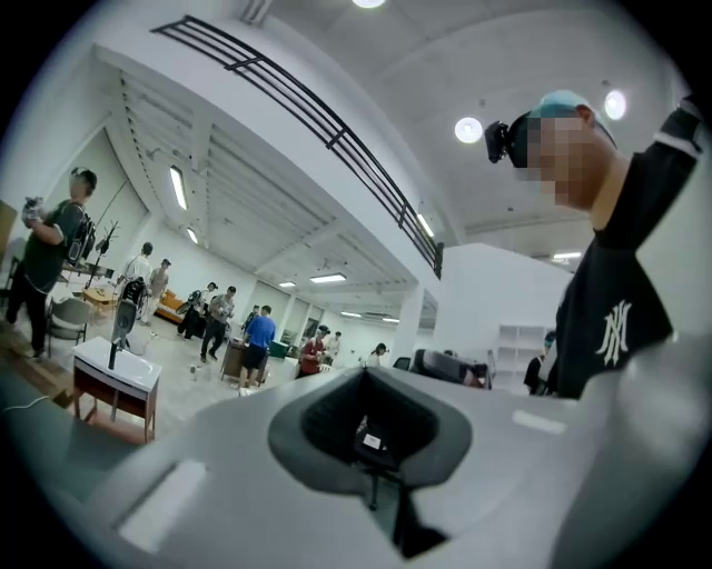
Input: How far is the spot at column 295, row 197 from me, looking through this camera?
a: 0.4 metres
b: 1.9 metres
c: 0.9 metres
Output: b
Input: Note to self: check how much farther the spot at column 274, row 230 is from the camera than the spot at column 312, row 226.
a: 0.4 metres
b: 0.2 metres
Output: a
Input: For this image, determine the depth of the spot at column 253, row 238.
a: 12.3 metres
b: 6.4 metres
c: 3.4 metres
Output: c
